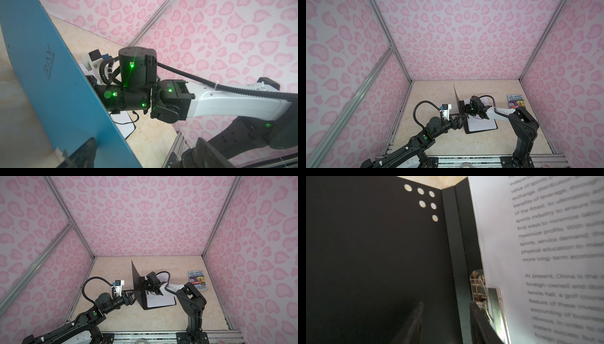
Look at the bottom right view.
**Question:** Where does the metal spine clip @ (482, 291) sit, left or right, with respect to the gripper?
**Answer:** For the metal spine clip @ (482, 291), it's right.

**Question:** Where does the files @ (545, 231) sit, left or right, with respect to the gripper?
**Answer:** For the files @ (545, 231), it's right.

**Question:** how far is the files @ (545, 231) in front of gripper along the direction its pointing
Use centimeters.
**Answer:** About 2.1 centimeters along the axis.

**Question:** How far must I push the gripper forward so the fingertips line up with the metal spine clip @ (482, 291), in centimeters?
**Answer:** Roughly 2.6 centimeters.

